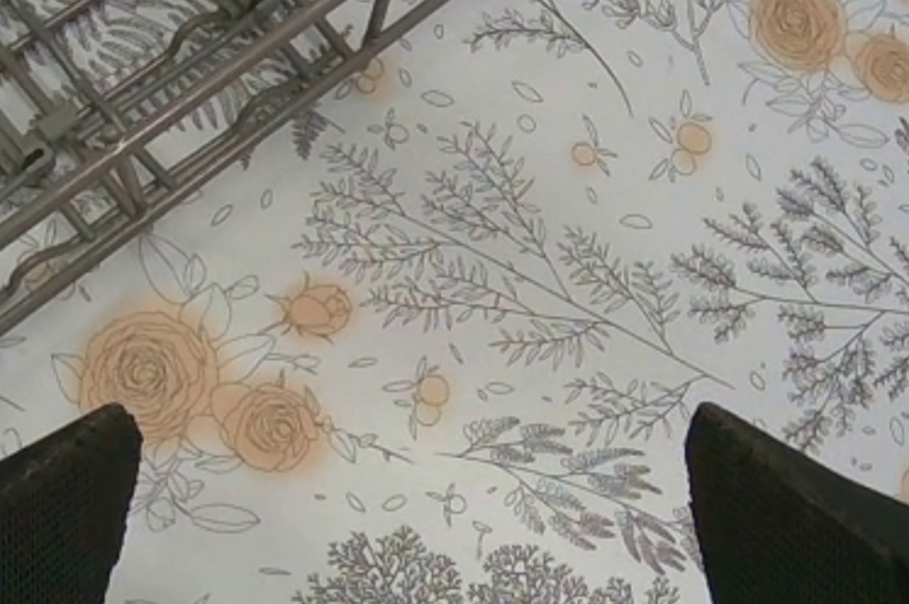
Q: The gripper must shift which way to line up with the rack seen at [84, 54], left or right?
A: left
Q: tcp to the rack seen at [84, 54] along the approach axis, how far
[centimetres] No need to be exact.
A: 17 centimetres
